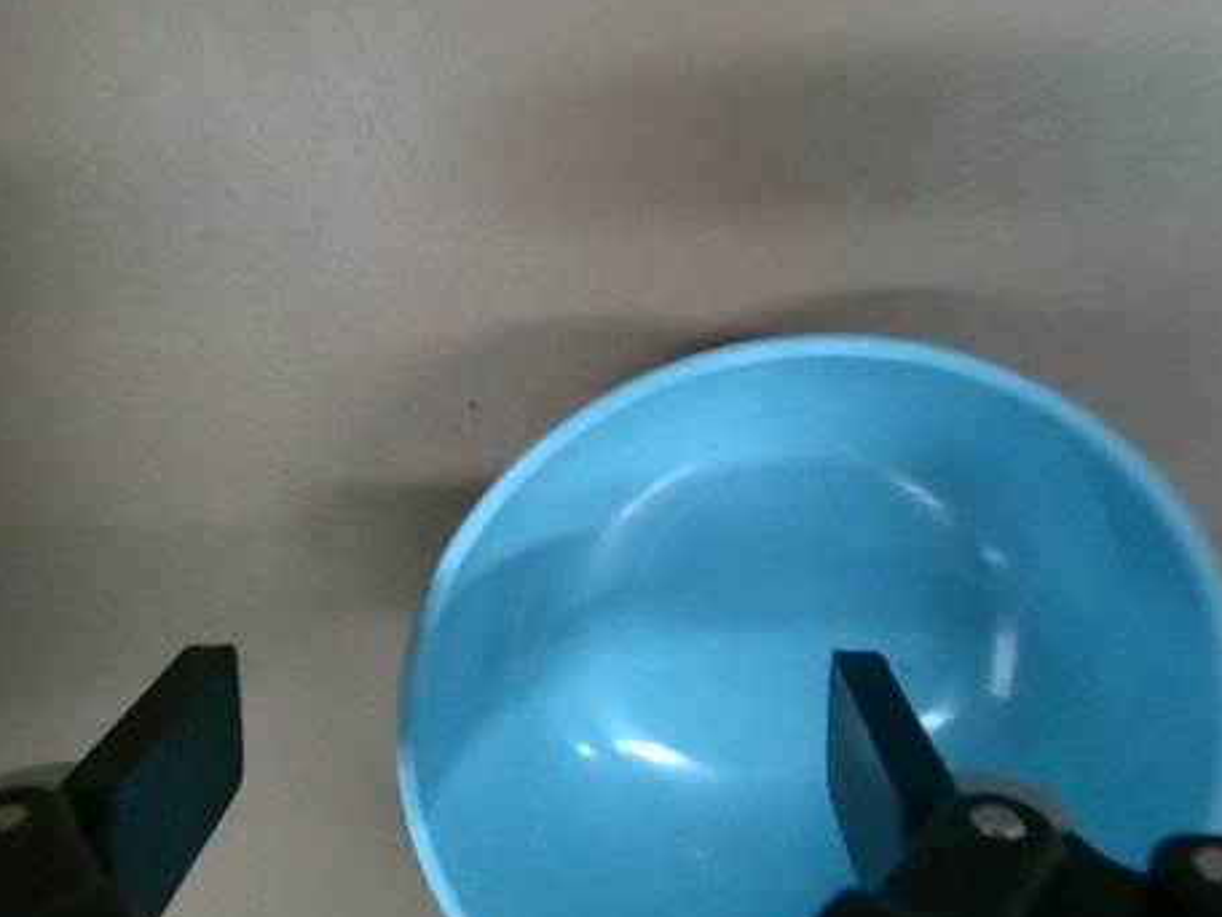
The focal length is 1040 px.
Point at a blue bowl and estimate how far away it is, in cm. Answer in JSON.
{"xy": [783, 500], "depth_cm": 19.9}
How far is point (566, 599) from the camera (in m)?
0.198
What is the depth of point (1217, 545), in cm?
20.7
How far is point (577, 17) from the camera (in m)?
0.190
